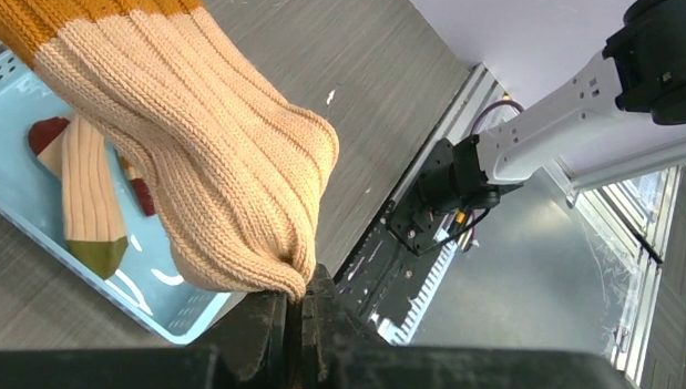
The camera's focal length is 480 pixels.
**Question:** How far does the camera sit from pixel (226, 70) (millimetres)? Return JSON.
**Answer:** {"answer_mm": 136}

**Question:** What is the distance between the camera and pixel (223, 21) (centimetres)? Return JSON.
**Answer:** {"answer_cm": 60.0}

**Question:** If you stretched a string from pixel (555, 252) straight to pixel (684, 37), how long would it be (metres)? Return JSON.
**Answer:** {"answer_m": 0.554}

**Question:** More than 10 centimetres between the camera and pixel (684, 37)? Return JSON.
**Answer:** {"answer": true}

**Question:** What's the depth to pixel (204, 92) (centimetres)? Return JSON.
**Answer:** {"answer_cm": 12.4}

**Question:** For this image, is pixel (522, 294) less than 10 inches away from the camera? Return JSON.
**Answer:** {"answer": false}

